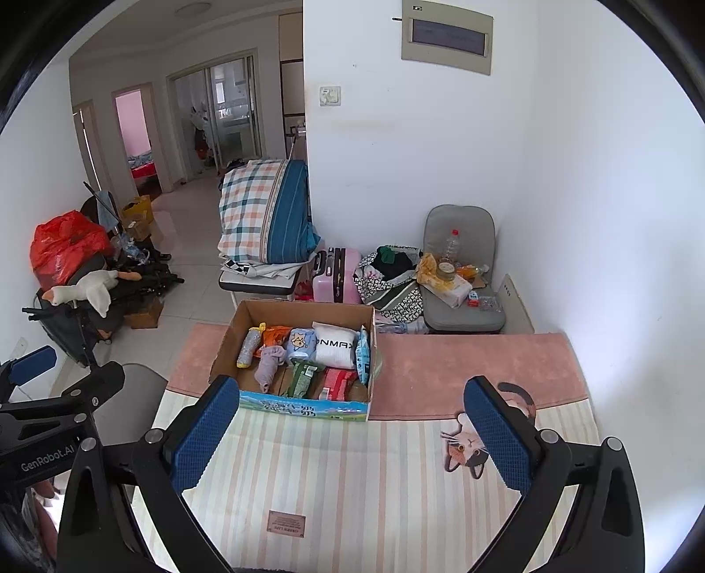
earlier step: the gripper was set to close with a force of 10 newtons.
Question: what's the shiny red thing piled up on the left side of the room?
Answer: it's a red plastic bag.

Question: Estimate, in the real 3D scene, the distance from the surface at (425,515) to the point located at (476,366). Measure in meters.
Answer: around 0.401 m

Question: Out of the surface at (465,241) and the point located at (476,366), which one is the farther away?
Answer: the surface at (465,241)

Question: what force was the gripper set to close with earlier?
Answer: it was set to 10 newtons.

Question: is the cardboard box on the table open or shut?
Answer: it's open at the top.

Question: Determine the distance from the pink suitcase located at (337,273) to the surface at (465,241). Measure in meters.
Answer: around 0.646 m

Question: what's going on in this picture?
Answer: a robot's grippers are over a table with a striped cloth and a cardboard box of packaged items, with chairs and household clutter in the room behind.

